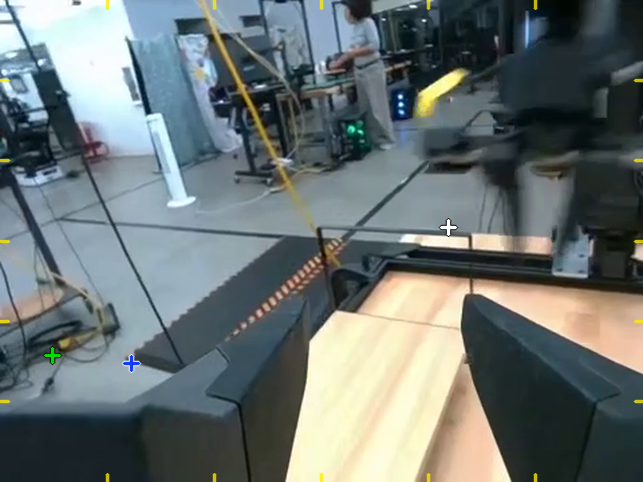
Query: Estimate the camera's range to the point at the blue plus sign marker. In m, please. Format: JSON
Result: {"result_m": 2.14}
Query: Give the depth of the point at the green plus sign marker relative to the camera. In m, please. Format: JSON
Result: {"result_m": 2.34}
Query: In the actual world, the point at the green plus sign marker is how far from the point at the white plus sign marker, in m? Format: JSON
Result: {"result_m": 2.42}
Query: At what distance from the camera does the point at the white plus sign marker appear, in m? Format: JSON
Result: {"result_m": 2.87}
